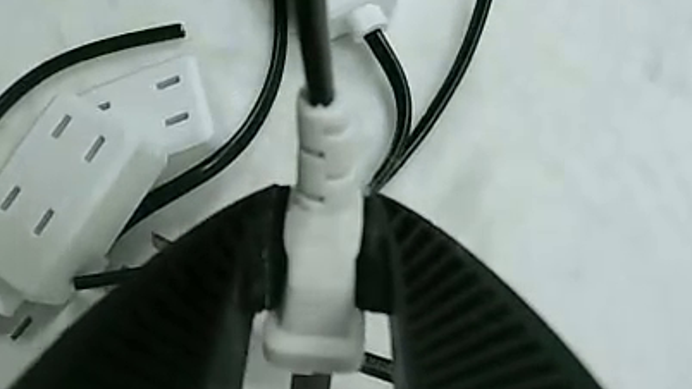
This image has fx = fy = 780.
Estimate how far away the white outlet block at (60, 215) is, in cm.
21.8
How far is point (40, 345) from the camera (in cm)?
19.9
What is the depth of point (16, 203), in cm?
20.8
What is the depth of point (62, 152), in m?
0.211
